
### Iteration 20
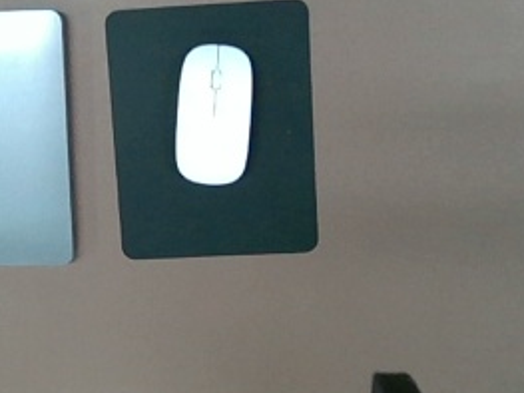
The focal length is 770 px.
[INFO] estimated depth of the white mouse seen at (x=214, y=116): 62 cm
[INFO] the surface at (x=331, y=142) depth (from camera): 64 cm
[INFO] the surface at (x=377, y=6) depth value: 62 cm

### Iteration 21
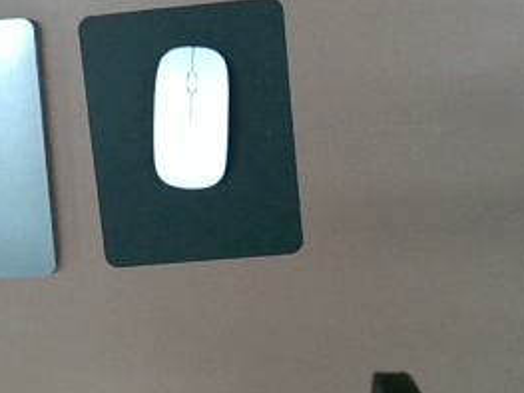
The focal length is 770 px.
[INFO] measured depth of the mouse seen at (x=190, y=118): 61 cm
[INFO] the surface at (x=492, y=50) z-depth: 62 cm
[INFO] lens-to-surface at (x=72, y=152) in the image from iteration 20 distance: 63 cm
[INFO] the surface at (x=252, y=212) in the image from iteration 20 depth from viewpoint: 65 cm
